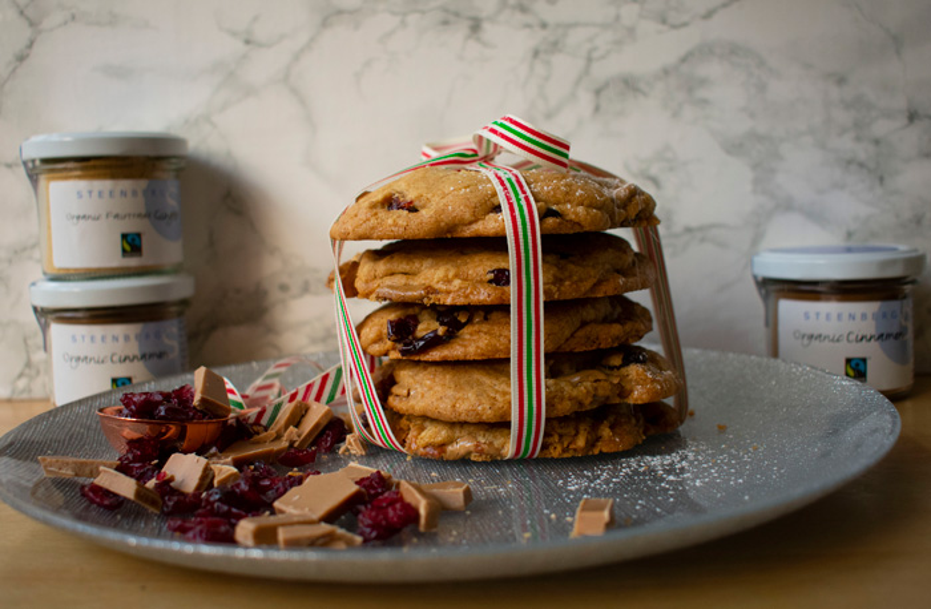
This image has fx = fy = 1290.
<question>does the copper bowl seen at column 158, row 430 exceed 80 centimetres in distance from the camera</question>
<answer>No</answer>
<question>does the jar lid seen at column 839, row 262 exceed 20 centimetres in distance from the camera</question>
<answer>Yes</answer>
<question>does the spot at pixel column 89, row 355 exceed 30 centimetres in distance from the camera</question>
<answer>Yes</answer>
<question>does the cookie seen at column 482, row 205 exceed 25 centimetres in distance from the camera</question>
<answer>Yes</answer>
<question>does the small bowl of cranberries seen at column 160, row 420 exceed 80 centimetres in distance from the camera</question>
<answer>No</answer>
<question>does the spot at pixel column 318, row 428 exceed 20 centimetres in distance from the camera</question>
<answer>Yes</answer>
